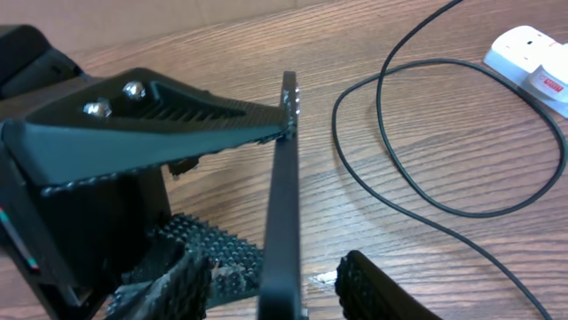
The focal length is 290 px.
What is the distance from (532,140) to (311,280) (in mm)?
285

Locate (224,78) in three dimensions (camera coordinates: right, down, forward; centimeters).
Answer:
(-8.2, -11.4, 41.0)

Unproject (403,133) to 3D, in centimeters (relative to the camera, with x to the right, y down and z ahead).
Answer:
(14.3, -3.0, 33.7)

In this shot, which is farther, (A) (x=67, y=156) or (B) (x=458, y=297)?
(B) (x=458, y=297)

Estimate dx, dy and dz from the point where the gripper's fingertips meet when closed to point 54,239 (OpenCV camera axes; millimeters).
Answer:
(-78, -7, 3)

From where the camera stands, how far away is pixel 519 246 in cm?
27.3

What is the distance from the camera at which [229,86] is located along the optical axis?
15.87 inches

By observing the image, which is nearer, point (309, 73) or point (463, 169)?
point (463, 169)

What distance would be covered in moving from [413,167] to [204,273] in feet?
0.950

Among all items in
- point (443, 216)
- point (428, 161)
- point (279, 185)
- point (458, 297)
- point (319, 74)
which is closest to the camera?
point (279, 185)

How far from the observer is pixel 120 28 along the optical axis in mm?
444

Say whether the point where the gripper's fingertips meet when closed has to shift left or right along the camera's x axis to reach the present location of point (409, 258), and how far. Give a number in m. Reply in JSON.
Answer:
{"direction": "right", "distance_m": 0.126}

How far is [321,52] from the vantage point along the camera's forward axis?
40.5 centimetres

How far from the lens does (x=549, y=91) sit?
301mm

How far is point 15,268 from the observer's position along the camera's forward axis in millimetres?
332

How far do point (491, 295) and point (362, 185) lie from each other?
0.151 m

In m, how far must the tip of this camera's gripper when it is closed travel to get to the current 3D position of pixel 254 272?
0.049

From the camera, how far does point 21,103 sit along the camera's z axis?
8.7cm

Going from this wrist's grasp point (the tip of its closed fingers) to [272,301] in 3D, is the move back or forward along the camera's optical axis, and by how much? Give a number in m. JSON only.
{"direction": "back", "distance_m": 0.038}

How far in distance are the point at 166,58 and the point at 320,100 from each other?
253mm

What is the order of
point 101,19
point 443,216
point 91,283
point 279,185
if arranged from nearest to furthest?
point 279,185 < point 91,283 < point 443,216 < point 101,19

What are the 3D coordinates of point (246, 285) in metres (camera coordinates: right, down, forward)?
(-0.016, 0.059, 0.133)

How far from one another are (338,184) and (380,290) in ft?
0.851

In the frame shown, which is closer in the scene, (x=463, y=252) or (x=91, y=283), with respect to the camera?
(x=91, y=283)

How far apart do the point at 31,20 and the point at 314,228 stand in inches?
19.47

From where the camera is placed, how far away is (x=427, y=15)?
16.04 inches

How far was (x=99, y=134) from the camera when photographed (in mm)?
83
